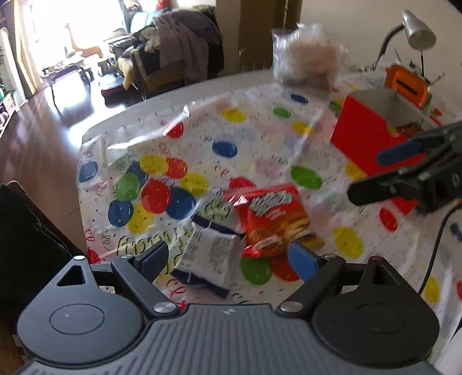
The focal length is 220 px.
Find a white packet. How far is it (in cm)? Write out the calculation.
Pixel: (209, 254)
Opposite edges: (185, 246), (238, 267)
Size in pixels = sqrt((238 - 185)^2 + (267 - 246)^2) = 57 px
Real size ≈ 6.2 cm
Distance from the camera = focal length * real size / size in pixels = 220 * 6.2 / 57 = 23.9 cm
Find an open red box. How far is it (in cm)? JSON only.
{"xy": [364, 135], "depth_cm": 30.5}
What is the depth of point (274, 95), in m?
0.490
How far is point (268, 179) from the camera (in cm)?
31.6
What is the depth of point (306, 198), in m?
0.295
